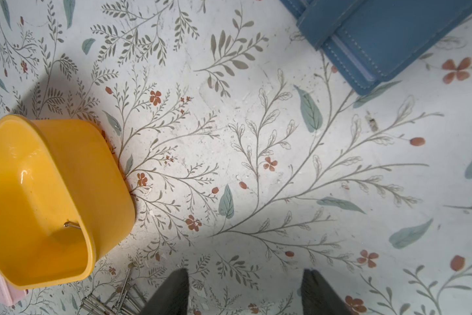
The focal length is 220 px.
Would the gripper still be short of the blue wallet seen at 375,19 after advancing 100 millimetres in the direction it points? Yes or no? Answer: No
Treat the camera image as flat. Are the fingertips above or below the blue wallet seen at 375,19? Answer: Below
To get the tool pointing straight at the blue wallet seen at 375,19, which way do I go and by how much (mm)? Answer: Right 71 millimetres / up 97 millimetres
